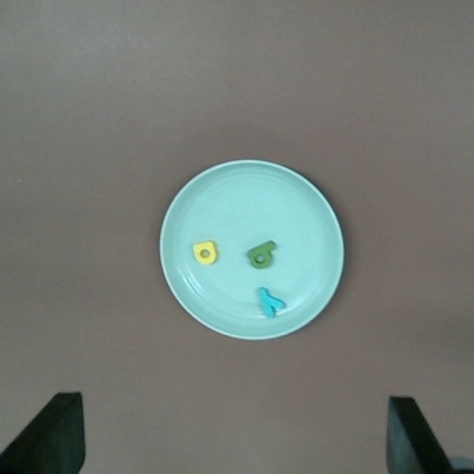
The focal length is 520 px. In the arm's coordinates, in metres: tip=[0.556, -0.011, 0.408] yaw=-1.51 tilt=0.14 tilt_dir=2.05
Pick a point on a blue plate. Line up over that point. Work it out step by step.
Blue plate: at (254, 290)
Where the gripper would land: (306, 211)
Gap right in the picture ≈ -0.060 m
Gap up in the picture ≈ -0.092 m
Picture right, in the arm's axes = (cos(yaw), sin(yaw)) = (cos(-1.51), sin(-1.51)) = (0.061, -0.998)
Picture up, in the arm's axes = (-sin(yaw), cos(yaw)) = (0.998, 0.061)
Move = gap right × picture right + gap up × picture up = -0.060 × (0.061, -0.998) + (-0.092) × (0.998, 0.061) = (-0.095, 0.054) m
New position = tip + move = (0.556, -0.011) + (-0.095, 0.054) = (0.461, 0.043) m
Length of the move = √((-0.095)² + 0.054²) = 0.109 m
Lined up to begin with (within 0.02 m)? 0.109 ≥ 0.02, so no
